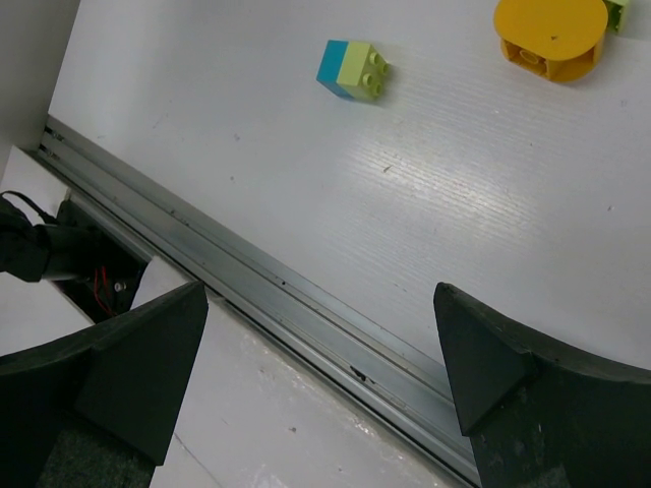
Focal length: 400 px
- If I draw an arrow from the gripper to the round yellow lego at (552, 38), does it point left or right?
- right
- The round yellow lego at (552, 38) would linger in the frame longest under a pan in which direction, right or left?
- right
